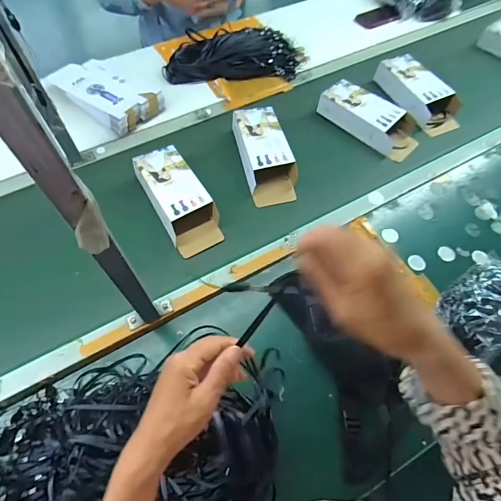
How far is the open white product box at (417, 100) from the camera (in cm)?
92.1
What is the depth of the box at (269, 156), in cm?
81.7
